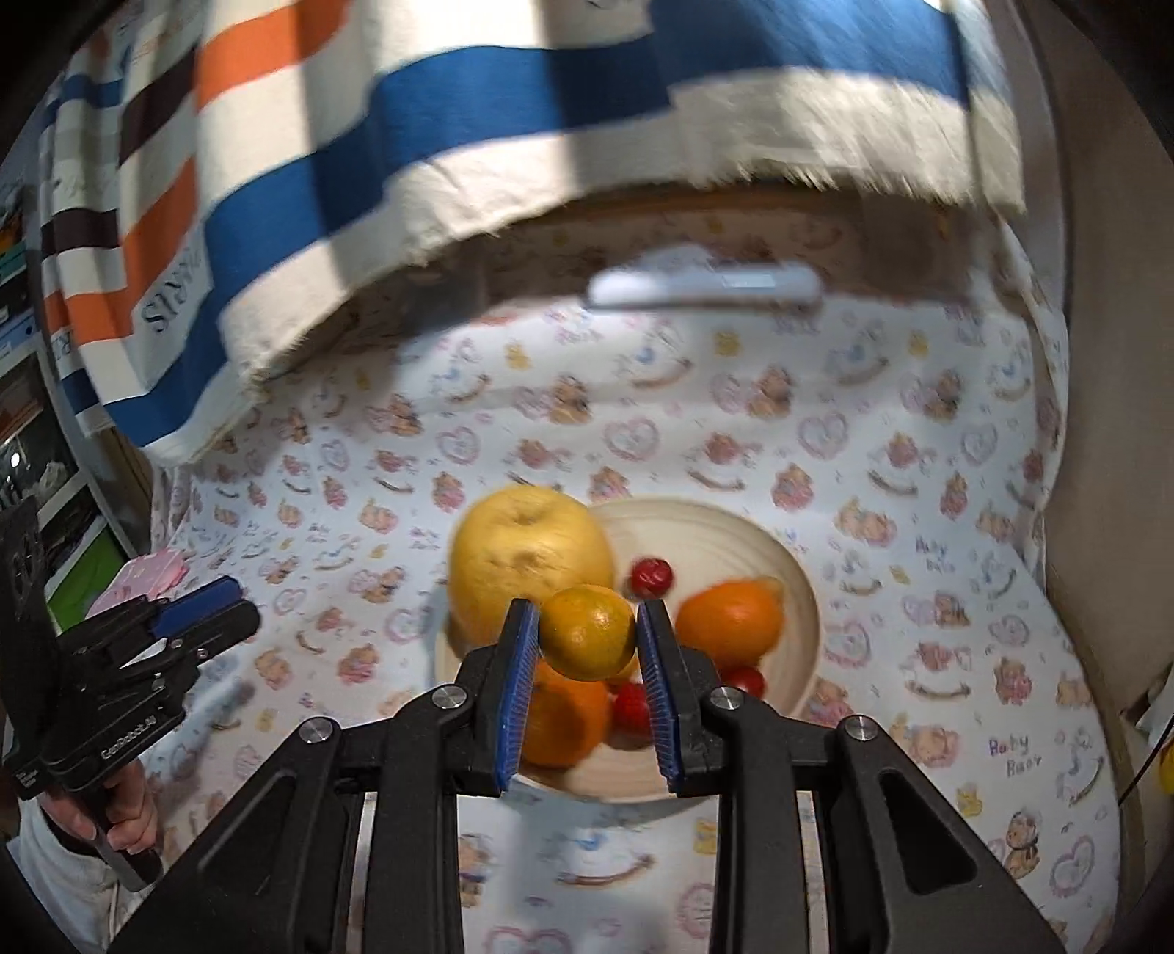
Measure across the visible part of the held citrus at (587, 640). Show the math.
Physical size ≈ 2.8 cm
Endpoints: (587, 584), (587, 681)
Apparent size = 681 - 584 = 97 px
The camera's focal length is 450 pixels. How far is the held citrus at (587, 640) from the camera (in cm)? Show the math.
Distance = focal length × physical size / apparent size = 450 × 2.8 / 97 = 13.0 cm
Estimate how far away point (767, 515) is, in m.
0.30
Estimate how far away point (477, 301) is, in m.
0.31
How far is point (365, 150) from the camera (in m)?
0.18
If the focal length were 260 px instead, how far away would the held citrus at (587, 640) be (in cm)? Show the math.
Distance = focal length × physical size / apparent size = 260 × 2.8 / 97 = 7.5 cm
